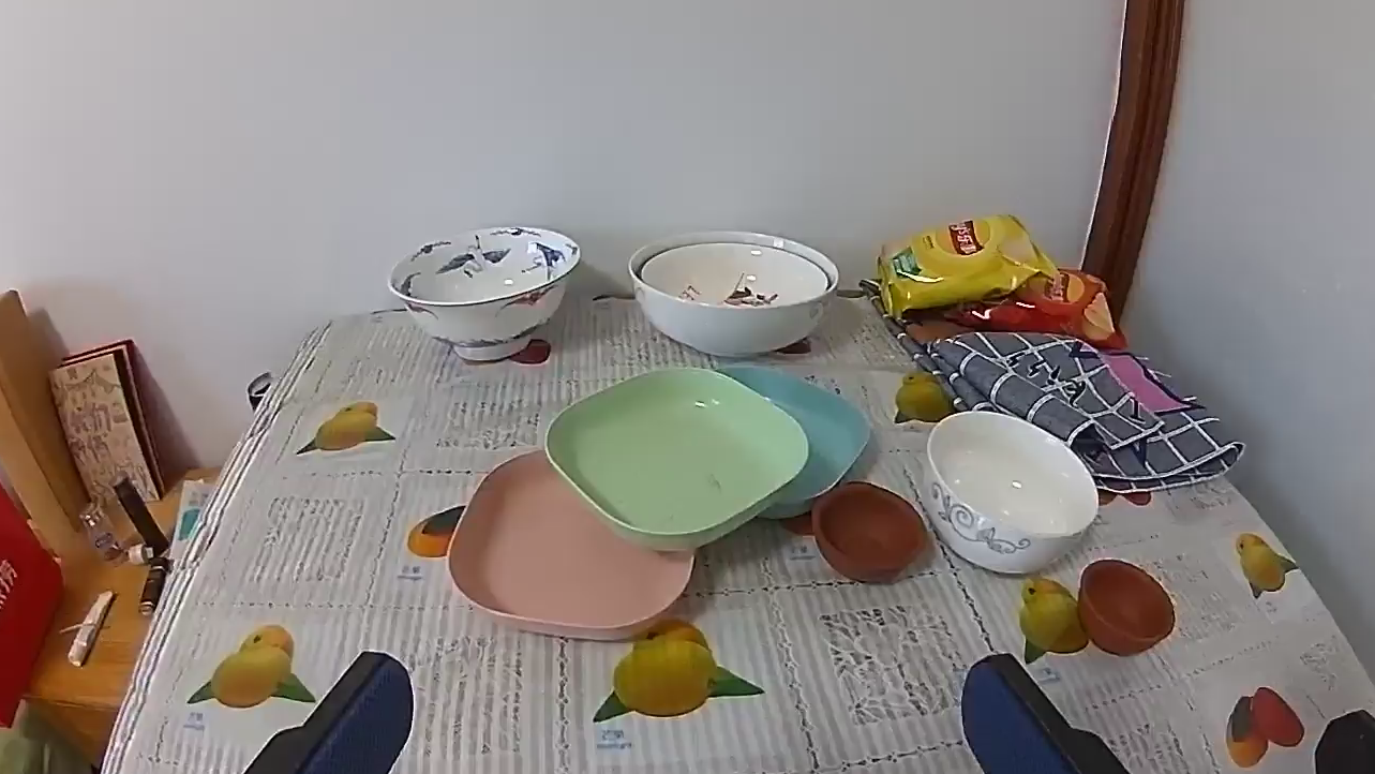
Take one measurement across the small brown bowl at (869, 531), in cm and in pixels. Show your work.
Physical span ≈ 6.7 cm
Edge pixels: (828, 493), (903, 568)
Span in pixels = √((903 − 828)² + (568 − 493)²) = 106 px
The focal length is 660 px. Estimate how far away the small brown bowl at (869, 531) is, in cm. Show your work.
Distance = focal length × physical span / span in pixels = 660 × 6.7 / 106 = 41.7 cm
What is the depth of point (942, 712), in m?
0.316
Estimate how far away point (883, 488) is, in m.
0.457
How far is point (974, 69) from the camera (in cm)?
59.0
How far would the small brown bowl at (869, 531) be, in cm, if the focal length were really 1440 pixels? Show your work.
Distance = focal length × physical span / span in pixels = 1440 × 6.7 / 106 = 91.0 cm
